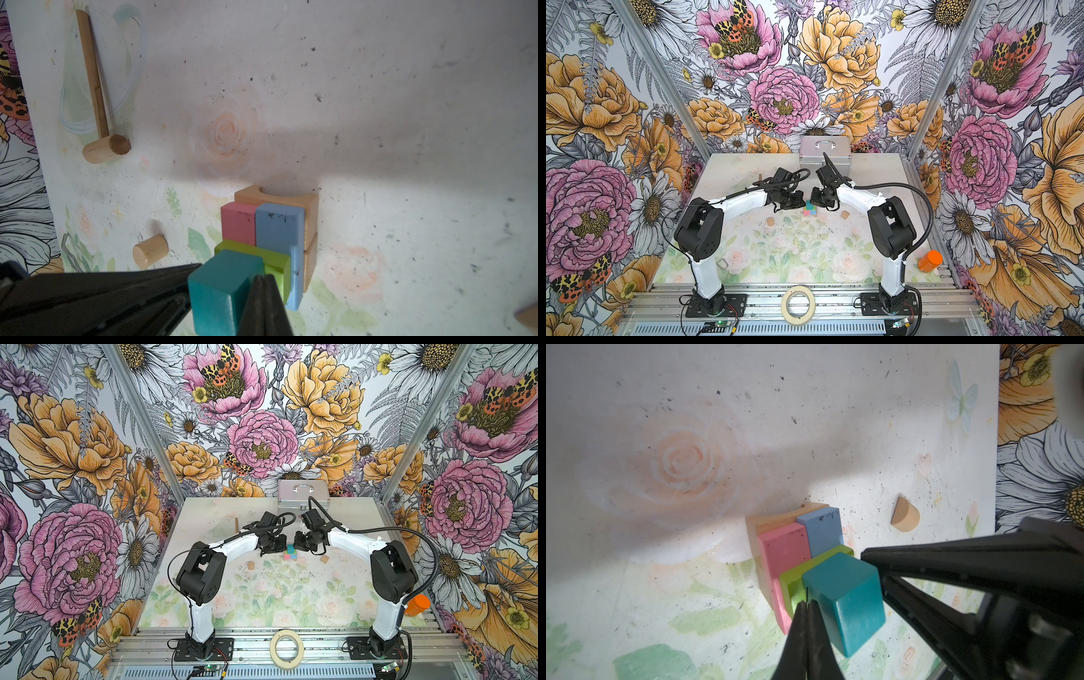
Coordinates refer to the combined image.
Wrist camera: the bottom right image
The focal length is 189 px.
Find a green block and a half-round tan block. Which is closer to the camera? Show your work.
Green block: pixel (793, 585), depth ≈ 10.4 cm
Half-round tan block: pixel (905, 515), depth ≈ 22.5 cm
Depths: 10.4 < 22.5
Closer to the camera: green block
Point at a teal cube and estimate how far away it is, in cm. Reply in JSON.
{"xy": [846, 594], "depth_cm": 8.4}
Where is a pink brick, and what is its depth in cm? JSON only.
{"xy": [783, 548], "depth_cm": 11.3}
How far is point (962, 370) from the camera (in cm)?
30.0
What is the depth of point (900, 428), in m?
0.231
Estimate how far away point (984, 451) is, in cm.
37.3
